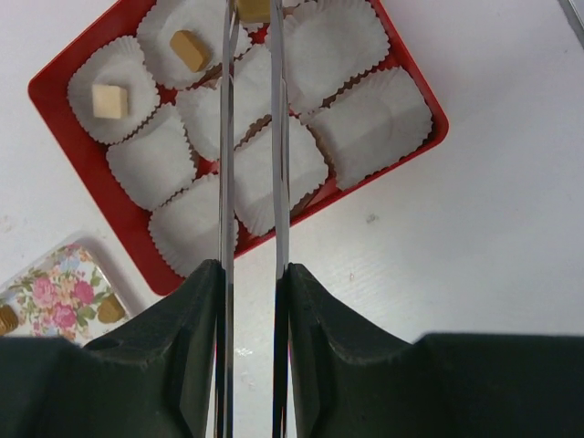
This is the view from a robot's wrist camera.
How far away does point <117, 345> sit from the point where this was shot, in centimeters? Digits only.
6.8
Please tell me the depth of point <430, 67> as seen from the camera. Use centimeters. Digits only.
30.5
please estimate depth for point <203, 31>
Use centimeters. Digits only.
31.1
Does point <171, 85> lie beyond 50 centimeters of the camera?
no
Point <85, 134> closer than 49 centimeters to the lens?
yes
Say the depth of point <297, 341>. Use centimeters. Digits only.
9.6
